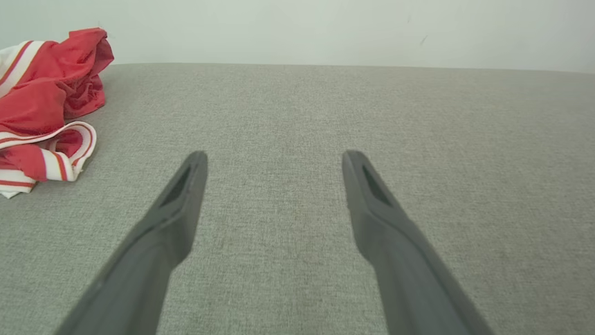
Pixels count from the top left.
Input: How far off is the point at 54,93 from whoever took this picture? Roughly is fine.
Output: 28 centimeters.
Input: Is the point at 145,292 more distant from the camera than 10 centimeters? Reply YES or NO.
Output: NO.
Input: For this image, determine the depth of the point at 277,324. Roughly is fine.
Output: 19 centimeters.
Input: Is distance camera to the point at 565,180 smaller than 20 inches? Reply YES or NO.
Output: YES.
